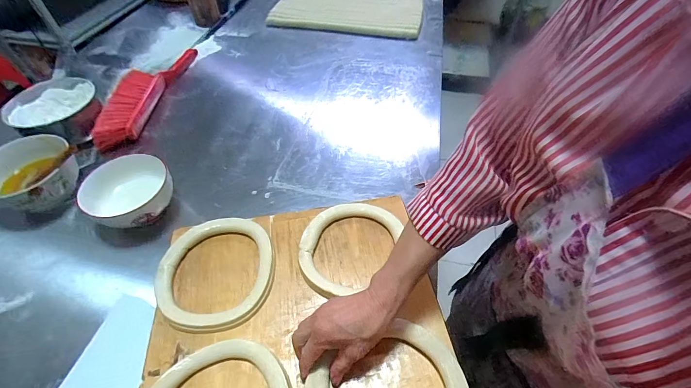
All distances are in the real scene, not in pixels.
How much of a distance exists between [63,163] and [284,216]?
0.39m

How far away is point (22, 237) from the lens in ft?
1.87

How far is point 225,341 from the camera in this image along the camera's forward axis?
430mm

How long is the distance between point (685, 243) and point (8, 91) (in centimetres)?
286.4

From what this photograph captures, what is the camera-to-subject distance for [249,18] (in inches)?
43.57

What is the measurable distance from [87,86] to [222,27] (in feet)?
1.54

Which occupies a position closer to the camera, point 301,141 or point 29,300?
point 29,300

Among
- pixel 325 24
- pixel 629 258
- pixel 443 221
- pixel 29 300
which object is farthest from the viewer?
pixel 325 24

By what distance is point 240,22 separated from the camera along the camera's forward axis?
108.6cm

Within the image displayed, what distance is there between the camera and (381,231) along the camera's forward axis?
54.7cm

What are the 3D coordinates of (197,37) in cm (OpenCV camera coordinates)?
(-47.0, -49.7, 103.2)

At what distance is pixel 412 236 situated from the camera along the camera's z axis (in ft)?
1.24

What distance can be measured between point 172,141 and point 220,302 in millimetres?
418

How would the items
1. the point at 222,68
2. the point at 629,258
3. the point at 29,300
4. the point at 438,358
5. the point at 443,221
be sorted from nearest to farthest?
1. the point at 629,258
2. the point at 443,221
3. the point at 438,358
4. the point at 29,300
5. the point at 222,68

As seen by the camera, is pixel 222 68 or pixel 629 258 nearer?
pixel 629 258

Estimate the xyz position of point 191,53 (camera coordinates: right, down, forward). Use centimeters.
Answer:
(-44.0, -40.3, 93.0)

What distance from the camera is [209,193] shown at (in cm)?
62.0

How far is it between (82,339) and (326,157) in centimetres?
48.4

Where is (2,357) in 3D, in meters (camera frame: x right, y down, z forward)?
(-0.470, 0.224, 0.446)

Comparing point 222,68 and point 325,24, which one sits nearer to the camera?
point 222,68

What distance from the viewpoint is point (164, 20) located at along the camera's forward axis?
3.843ft

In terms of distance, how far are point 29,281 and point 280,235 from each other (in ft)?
1.30

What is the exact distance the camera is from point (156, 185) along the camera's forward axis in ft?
1.97
